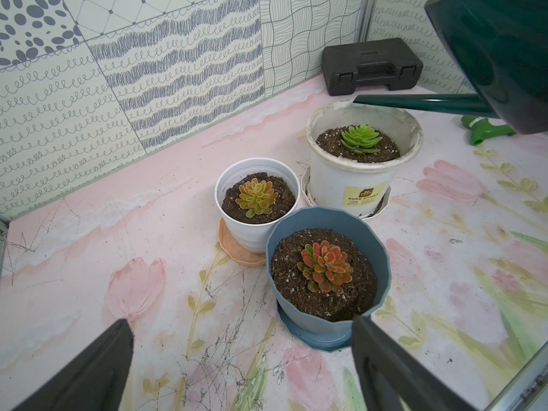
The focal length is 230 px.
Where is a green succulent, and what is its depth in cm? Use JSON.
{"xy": [361, 137], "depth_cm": 37.4}
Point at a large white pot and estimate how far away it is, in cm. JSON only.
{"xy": [350, 184], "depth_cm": 35.8}
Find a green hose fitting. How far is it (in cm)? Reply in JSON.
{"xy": [484, 130], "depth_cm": 48.7}
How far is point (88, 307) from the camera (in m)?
0.406
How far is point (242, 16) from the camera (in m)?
0.583
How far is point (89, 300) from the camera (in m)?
0.413
